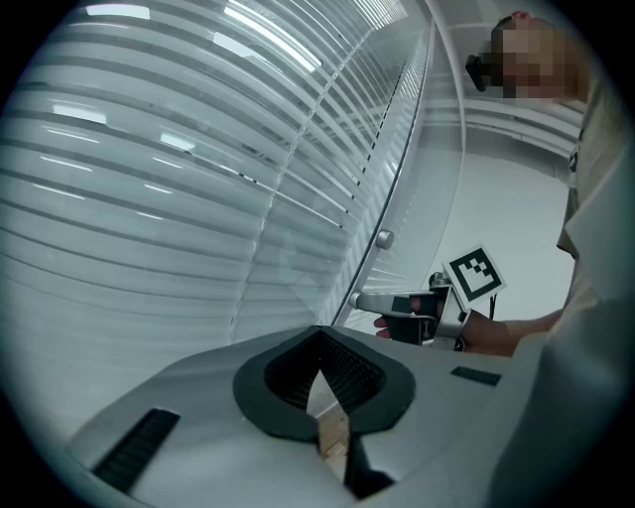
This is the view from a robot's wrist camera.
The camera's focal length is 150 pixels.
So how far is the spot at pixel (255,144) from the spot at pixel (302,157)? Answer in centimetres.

5

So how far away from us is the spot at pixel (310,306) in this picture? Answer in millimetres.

230

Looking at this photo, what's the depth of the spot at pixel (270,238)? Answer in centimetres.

15

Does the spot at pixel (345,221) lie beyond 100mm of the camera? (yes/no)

Yes.

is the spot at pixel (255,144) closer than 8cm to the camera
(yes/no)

No.

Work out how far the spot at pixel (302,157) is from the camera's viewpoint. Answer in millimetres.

144

